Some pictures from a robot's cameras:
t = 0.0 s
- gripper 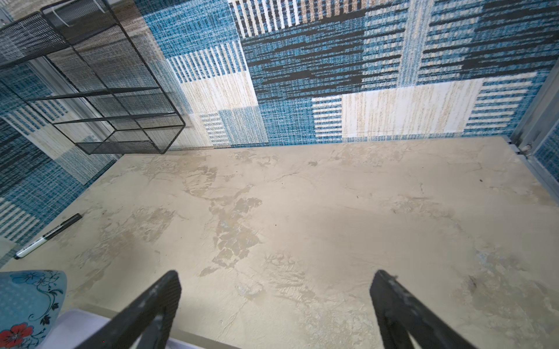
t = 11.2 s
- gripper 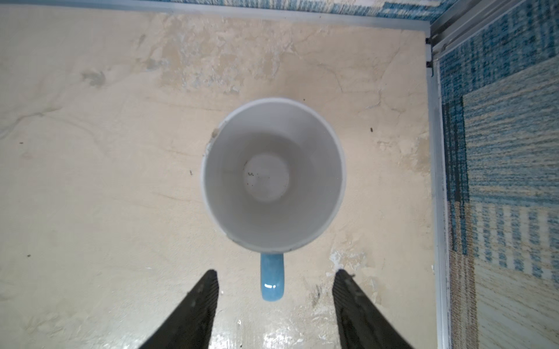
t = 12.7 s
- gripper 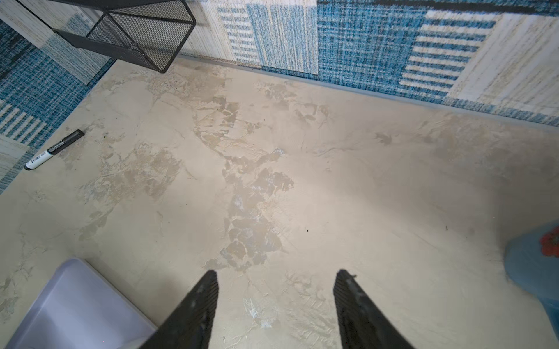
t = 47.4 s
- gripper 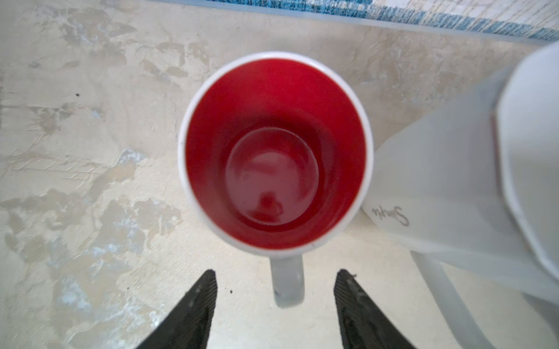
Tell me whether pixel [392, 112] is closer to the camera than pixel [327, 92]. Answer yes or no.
no
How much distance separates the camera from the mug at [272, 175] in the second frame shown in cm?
Around 21.4 centimetres.
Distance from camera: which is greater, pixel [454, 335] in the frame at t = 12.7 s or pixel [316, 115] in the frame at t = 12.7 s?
Pixel [316, 115] in the frame at t = 12.7 s is further.
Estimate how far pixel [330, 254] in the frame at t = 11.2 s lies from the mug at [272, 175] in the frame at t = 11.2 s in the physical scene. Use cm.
Just about 10.4 centimetres.
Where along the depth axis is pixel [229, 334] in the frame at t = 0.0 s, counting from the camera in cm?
27.6 centimetres.
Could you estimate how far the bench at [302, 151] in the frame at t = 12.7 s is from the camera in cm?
It's about 31.8 centimetres away.
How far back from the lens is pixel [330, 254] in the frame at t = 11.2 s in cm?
Looks like 21.7 centimetres.
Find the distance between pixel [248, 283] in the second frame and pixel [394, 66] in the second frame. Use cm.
28.7 centimetres
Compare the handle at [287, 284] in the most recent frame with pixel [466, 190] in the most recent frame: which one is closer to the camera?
Closer: pixel [466, 190] in the most recent frame
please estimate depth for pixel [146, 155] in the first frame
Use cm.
I'd estimate 70.7 centimetres.
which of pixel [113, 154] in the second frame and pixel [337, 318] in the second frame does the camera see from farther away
Pixel [113, 154] in the second frame is more distant.
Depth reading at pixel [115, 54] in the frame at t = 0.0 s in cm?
It's roughly 52.4 centimetres from the lens.
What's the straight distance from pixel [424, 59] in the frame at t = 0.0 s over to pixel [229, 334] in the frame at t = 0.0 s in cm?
Looks like 54.9 centimetres.
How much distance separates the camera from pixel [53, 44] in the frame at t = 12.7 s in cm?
Depth: 50.6 centimetres.
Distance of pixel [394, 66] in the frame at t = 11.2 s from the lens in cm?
23.6 centimetres or so.
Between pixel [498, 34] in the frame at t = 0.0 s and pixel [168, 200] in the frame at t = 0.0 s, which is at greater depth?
Farther: pixel [168, 200] in the frame at t = 0.0 s
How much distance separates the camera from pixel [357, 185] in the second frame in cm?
Roughly 22.4 centimetres from the viewpoint.
